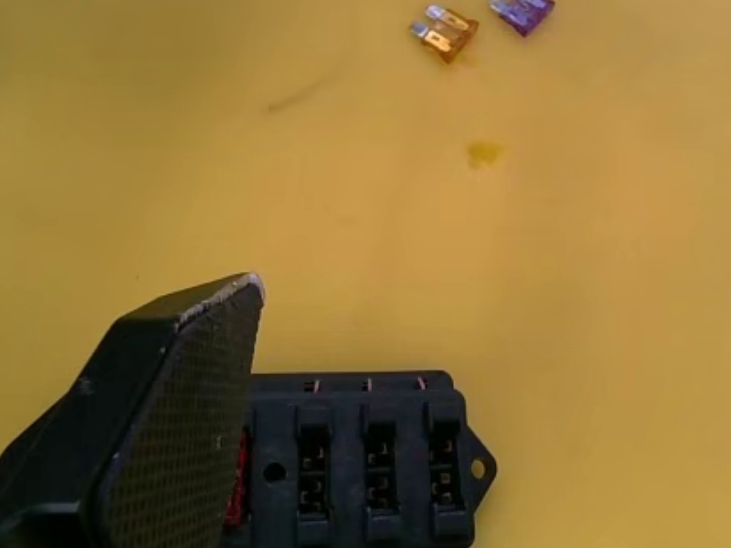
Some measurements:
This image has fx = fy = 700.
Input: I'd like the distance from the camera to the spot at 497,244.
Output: 0.203 m.
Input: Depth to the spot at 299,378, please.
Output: 0.179 m.
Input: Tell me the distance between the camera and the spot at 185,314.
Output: 0.080 m.
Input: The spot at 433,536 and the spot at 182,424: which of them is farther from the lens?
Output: The spot at 433,536.
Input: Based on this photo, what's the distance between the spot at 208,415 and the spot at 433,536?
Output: 0.089 m.
